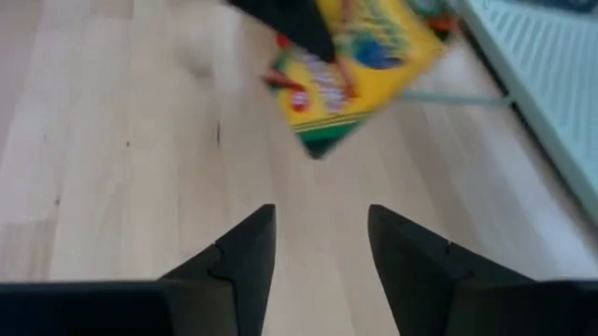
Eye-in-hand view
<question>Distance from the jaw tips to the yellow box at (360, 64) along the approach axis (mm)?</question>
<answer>About 80 mm, forward only.</answer>
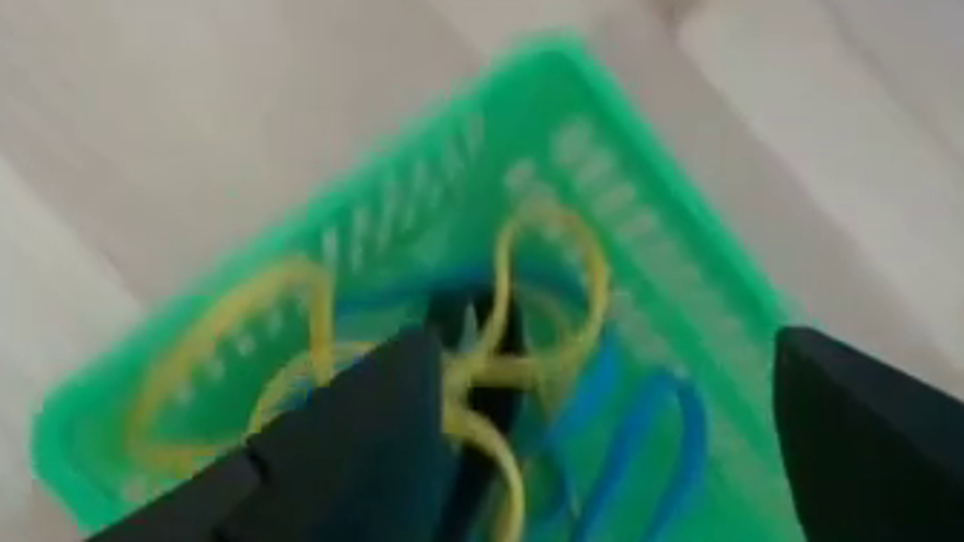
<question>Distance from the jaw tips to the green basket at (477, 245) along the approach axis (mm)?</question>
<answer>About 86 mm, forward only.</answer>
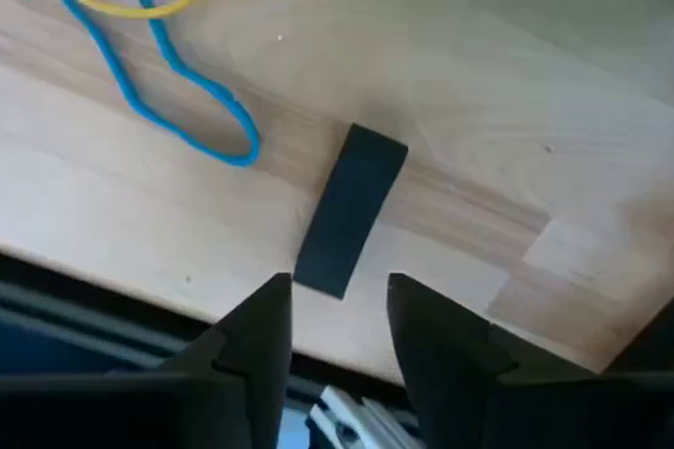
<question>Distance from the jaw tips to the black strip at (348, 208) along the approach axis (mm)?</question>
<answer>About 30 mm, forward only.</answer>
